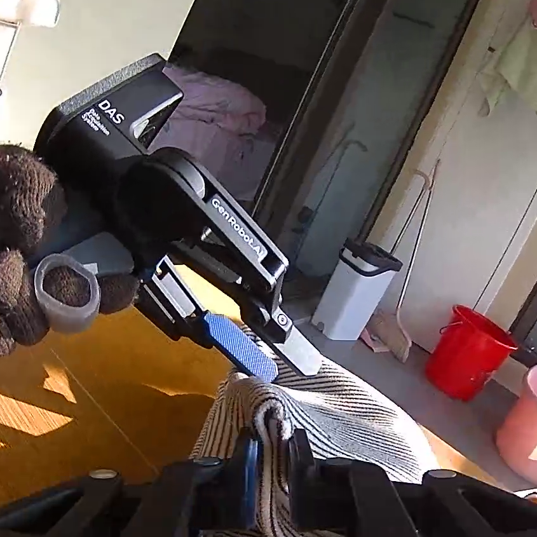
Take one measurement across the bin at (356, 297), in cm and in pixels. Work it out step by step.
Physical size: about 23.4 cm
Opposite edges: (329, 278), (376, 306)
Size in the image = sqrt((376 - 329)^2 + (306 - 278)^2) = 55 px
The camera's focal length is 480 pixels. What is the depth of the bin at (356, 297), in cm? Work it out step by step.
Depth = focal length * physical size / size in the image = 480 * 23.4 / 55 = 204.2 cm
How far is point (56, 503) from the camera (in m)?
0.079
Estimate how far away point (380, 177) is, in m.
2.217
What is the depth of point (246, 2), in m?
1.517
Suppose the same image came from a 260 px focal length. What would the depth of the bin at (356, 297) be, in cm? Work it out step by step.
Depth = focal length * physical size / size in the image = 260 * 23.4 / 55 = 110.6 cm
